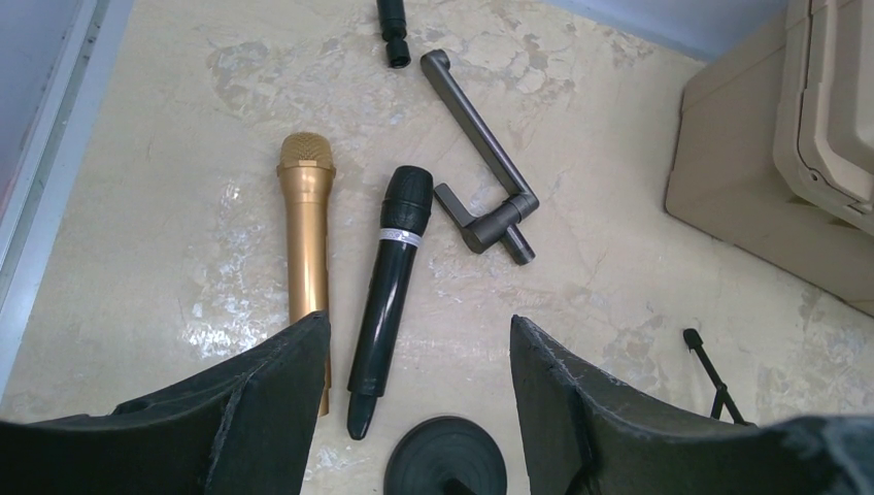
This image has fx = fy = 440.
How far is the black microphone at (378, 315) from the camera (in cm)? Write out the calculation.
Physical size ≈ 22.9 cm
Endpoints: (349, 431), (417, 168)
Apparent size = √((417 - 349)² + (431 - 168)²) = 272 px
Depth = focal length · physical size / apparent size = 440 · 22.9 / 272 = 37.0 cm
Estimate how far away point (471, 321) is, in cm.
42.4
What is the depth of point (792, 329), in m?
0.551
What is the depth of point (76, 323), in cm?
32.8
